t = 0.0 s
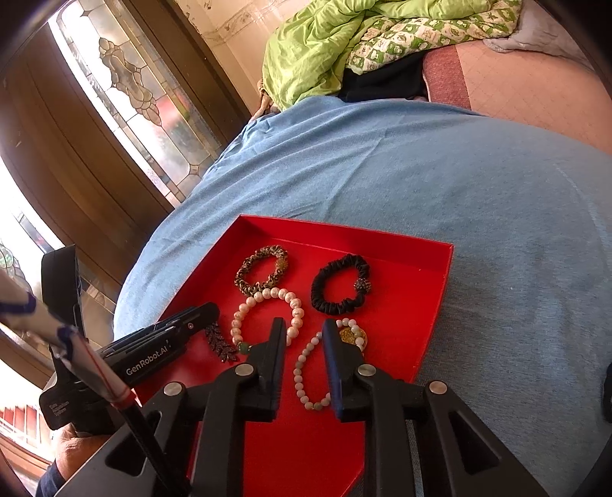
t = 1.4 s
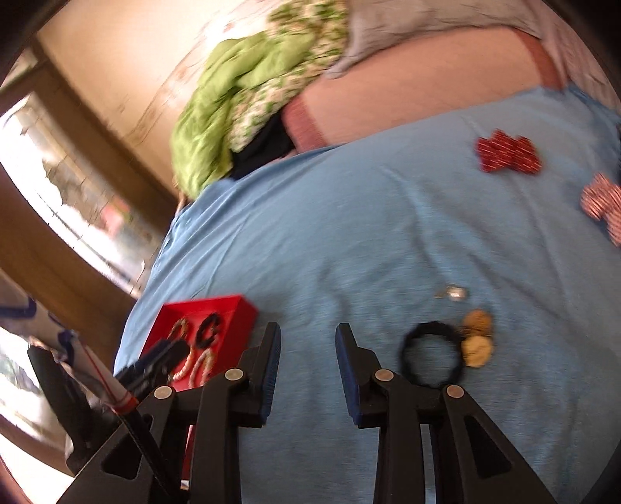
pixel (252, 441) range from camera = 18.0cm
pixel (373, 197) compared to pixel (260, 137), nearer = pixel (373, 197)
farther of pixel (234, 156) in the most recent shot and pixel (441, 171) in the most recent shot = pixel (234, 156) in the most recent shot
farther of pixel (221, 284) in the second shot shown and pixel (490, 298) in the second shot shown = pixel (221, 284) in the second shot shown
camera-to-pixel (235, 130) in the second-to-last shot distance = 96.3cm
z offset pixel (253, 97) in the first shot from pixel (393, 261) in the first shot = 76.1cm
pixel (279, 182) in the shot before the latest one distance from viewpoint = 35.0cm
